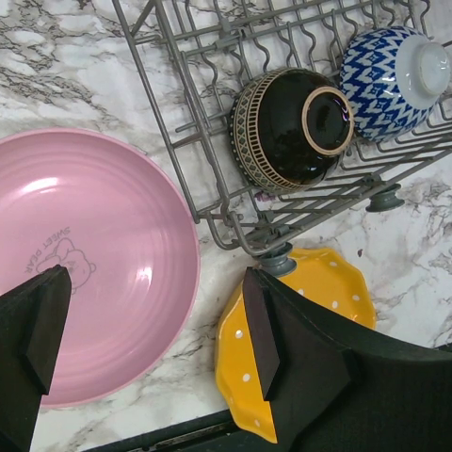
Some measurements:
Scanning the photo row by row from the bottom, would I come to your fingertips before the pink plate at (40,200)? Yes.
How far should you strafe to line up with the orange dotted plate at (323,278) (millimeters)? 164 mm to the right.
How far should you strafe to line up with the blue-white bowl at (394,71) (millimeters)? 211 mm to the right.
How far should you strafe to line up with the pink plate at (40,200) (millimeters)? 90 mm to the left.
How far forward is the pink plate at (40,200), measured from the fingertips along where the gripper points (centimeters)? 11.1 cm.
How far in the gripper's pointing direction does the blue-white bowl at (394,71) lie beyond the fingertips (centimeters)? 24.8 cm.
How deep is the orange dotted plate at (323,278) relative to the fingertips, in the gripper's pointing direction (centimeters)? 12.7 cm.
